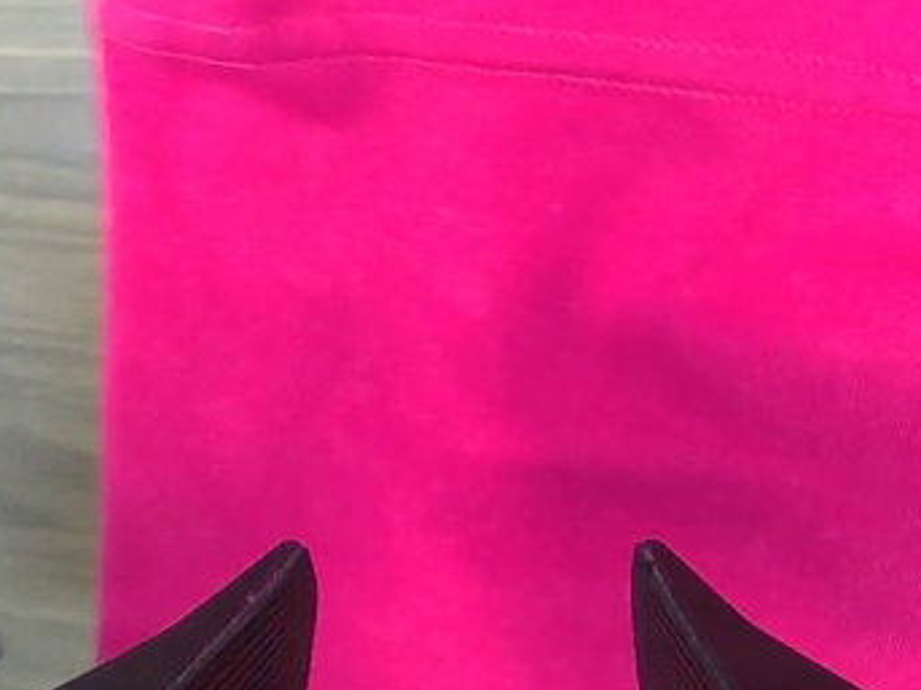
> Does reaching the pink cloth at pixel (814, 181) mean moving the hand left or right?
right
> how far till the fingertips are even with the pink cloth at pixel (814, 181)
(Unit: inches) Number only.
2.2
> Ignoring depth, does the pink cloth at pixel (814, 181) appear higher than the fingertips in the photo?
yes
